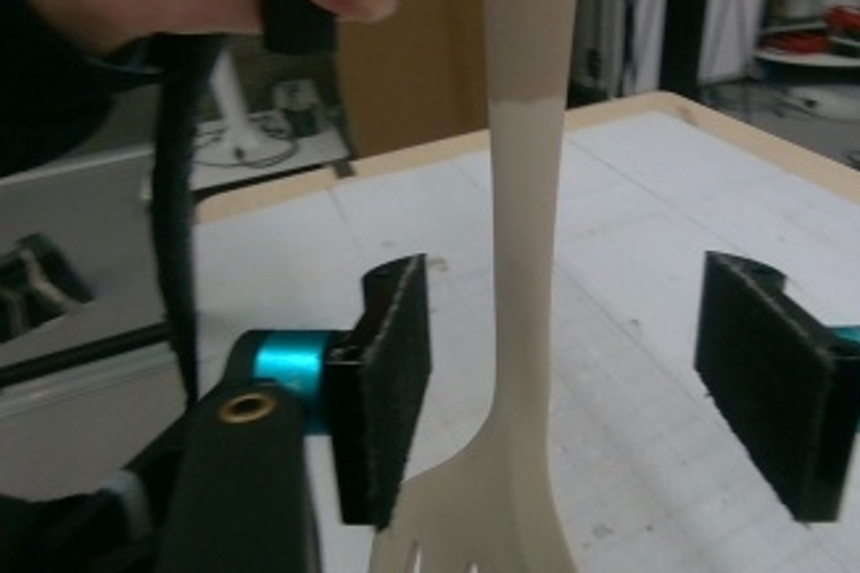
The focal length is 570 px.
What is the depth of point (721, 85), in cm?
256.0
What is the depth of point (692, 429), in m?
0.291
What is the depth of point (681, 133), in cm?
61.3
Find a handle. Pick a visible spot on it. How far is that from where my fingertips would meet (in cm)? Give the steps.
Where the fingertips would meet: pixel (550, 321), depth ≈ 11.2 cm
Handle: pixel (299, 25), depth ≈ 20.4 cm
Forward = object depth − fingertip depth = 20.4 − 11.2 = 9.2 cm
Right of the fingertips ≈ -8.3 cm
Down from the fingertips ≈ -9.9 cm
Total distance = √(forward² + right² + down²) = √(9.2² + (-8.3)² + (-9.9)²) = 15.9 cm
